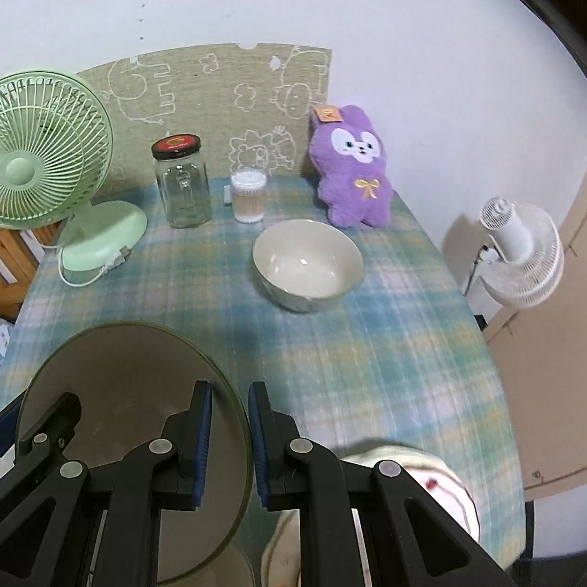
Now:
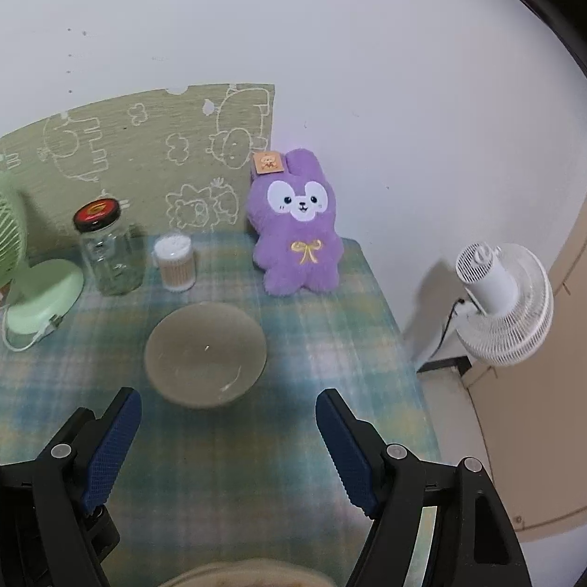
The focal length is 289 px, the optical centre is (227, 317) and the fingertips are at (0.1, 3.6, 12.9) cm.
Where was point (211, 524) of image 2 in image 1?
[326, 426]
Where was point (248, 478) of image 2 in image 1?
[353, 377]
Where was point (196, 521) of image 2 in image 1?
[312, 424]
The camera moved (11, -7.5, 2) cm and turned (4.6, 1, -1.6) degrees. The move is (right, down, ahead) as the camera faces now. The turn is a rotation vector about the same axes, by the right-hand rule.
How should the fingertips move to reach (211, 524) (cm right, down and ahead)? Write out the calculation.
In image 1: (326, 426)
Lens distortion: too large to triangulate
Depth by eye ≈ 23.8 cm
Right of the camera ≈ -1.6 cm
Down from the camera ≈ 21.0 cm
From the fingertips = (right, down, depth) - fingertips = (-1.6, 21.0, 23.8) - (0.1, 3.6, 12.9) = (-1.7, 17.4, 10.9) cm
Would closing now pinch that exact spot? no
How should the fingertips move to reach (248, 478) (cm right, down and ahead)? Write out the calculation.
In image 1: (353, 377)
Lens distortion: too large to triangulate
Depth by eye ≈ 26.9 cm
Right of the camera ≈ 2.2 cm
Down from the camera ≈ 16.8 cm
From the fingertips = (right, down, depth) - fingertips = (2.2, 16.8, 26.9) - (0.1, 3.6, 12.9) = (2.1, 13.2, 14.0) cm
Would closing now pinch that exact spot? no
